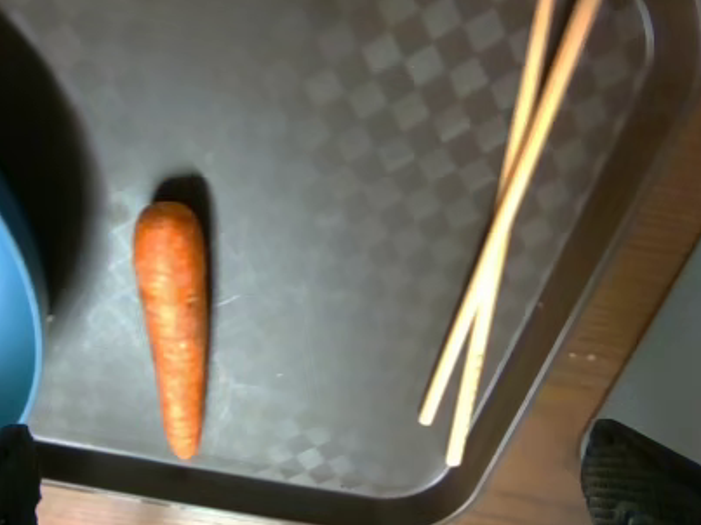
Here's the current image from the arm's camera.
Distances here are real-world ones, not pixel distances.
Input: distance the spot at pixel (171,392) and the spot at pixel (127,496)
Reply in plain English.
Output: The estimated distance from the spot at pixel (127,496) to the spot at pixel (171,392) is 8.0 cm.
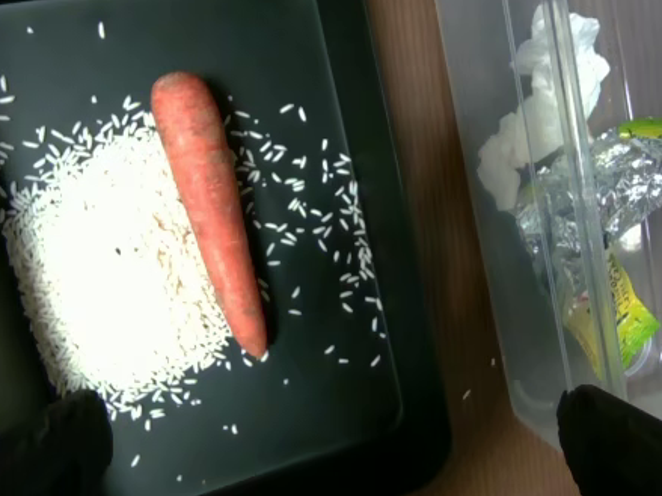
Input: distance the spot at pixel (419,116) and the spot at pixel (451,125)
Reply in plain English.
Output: The estimated distance from the spot at pixel (451,125) to the spot at pixel (419,116) is 1.9 cm.
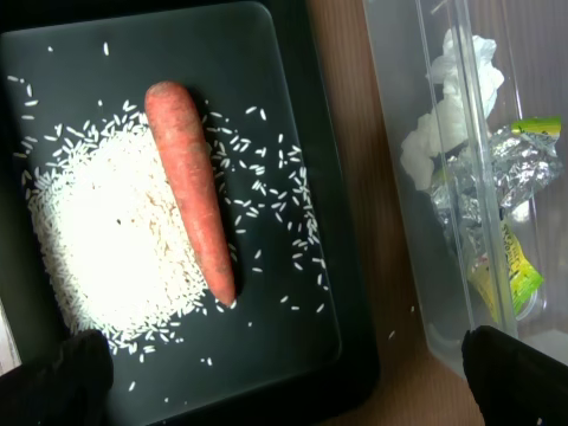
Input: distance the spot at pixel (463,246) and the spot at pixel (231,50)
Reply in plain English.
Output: The estimated distance from the spot at pixel (231,50) to the spot at pixel (463,246) is 18.4 cm.
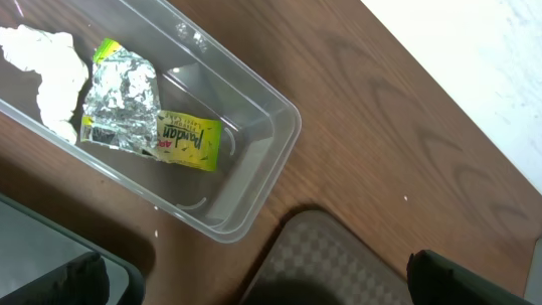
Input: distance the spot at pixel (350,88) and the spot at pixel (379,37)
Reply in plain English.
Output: The estimated distance from the spot at pixel (379,37) to the spot at pixel (350,88) is 11.0 cm.
